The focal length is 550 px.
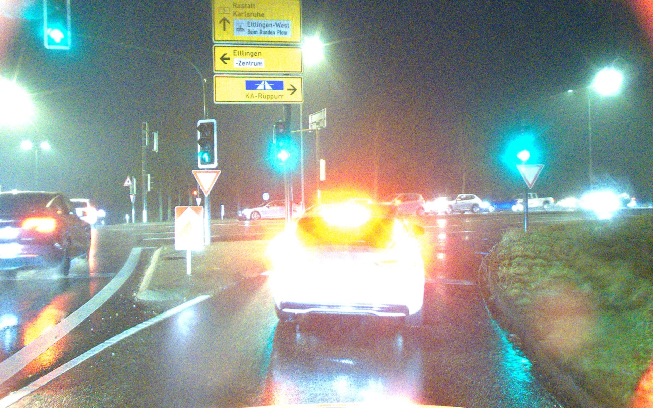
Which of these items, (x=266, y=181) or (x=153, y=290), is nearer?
(x=153, y=290)

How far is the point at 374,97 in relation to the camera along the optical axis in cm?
5284

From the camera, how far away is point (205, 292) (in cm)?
897

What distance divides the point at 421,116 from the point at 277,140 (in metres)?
33.0

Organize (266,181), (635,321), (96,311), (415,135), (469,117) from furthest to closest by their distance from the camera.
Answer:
(415,135) → (469,117) → (266,181) → (96,311) → (635,321)

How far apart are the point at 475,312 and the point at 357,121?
45.9 metres

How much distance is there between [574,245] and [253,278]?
382 inches

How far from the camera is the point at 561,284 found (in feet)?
28.1

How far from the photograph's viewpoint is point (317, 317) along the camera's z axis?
589cm

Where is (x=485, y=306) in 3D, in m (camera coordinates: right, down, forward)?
(2.24, 1.48, 8.03)

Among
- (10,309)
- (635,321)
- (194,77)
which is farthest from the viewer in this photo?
(194,77)

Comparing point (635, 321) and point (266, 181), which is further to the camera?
point (266, 181)

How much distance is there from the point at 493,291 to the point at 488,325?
243 centimetres

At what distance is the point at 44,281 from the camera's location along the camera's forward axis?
950cm

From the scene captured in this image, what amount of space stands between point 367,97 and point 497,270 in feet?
142

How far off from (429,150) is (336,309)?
198 feet

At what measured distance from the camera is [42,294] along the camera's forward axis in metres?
9.22

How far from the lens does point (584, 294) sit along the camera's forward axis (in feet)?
25.5

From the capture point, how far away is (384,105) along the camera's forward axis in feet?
172

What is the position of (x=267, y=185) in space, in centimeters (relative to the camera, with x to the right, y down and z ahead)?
(-605, -140, 5124)

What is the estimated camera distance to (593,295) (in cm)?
771

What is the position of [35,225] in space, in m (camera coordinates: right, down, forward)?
(-5.14, 0.41, 9.52)

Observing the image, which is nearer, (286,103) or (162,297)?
(162,297)
